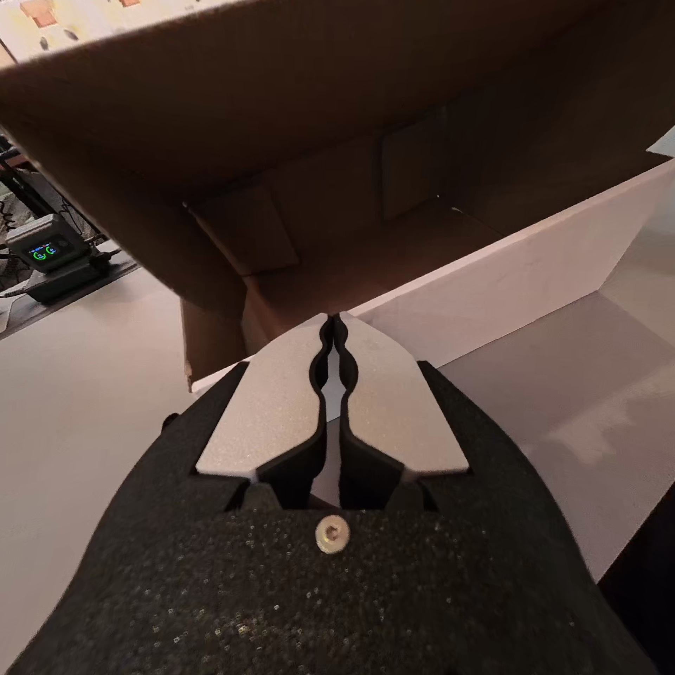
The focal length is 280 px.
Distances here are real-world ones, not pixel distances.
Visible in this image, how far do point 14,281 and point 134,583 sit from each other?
3.224 metres

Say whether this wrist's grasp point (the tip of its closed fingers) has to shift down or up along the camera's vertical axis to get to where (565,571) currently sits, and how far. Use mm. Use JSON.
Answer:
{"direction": "down", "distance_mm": 50}

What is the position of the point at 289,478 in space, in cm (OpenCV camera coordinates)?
(-1.2, 3.4, 6.8)

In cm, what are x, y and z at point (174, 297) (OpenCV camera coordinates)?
(-22.0, -5.4, 38.3)

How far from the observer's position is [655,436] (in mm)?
172

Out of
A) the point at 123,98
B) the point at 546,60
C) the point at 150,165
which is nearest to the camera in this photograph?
the point at 123,98

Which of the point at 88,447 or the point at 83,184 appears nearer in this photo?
the point at 83,184

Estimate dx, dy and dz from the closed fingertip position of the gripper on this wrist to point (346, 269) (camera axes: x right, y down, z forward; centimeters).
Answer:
(1.1, -6.8, 18.1)

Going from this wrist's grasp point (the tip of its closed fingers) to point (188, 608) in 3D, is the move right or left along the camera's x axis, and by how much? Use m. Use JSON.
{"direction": "left", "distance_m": 0.020}

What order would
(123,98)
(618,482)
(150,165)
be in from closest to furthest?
(123,98) < (150,165) < (618,482)

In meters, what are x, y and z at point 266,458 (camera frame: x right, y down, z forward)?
(-0.016, 0.028, 0.065)

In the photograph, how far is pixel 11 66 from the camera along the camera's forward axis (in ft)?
0.208

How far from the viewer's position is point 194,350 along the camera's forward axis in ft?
0.557

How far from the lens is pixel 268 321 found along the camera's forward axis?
0.300 metres

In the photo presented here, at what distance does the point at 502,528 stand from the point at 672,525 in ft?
0.596

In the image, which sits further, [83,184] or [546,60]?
[546,60]

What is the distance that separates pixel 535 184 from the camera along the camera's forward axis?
238mm

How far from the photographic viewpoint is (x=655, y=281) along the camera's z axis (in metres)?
0.239

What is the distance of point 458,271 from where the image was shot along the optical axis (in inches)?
5.72

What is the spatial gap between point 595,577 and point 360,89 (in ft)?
0.959

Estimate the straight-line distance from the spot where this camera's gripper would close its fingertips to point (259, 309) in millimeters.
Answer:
191

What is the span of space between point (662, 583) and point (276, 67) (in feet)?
0.911

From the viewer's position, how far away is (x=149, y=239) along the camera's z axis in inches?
6.63

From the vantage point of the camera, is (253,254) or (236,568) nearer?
(236,568)

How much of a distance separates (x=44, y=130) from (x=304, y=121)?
0.389 ft

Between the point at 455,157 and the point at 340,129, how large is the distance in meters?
0.163

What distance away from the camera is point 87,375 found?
0.321 meters
